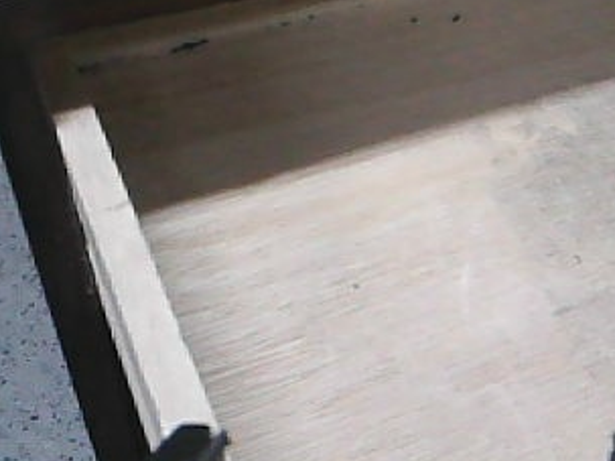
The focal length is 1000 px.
Depth of the spot at pixel (583, 234) from the viewer? Answer in inches. Roughly is fine. Format: JSON
Answer: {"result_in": 11}
Find the distance between the spot at pixel (400, 352) and the spot at pixel (15, 303). Answer in inches. Roughly is fine. Format: JSON
Answer: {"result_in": 9}
Give the depth of the spot at pixel (463, 346) relative to the camera. Answer in inches. Roughly is fine. Format: JSON
Answer: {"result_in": 10}
How far would I have to move to get from the spot at pixel (583, 234) to the spot at pixel (364, 145) in a straight line? Answer in inches. Roughly is fine. Format: JSON
Answer: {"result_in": 3}
Camera-to-spot at pixel (423, 21) range? Answer in inches. Roughly is fine. Format: JSON
Answer: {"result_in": 13}
So how far away from us is the spot at pixel (15, 303) in this picture? Answer in inches. Roughly is fine. Format: JSON
Answer: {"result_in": 17}
Please verify whether the lens is less than 20 in from the spot at pixel (364, 145). Format: JSON
Answer: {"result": true}
Measure the spot at pixel (423, 21) to the spot at pixel (311, 354), straight line. Answer in inches. Roughly is fine. Format: JSON
Answer: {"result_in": 5}
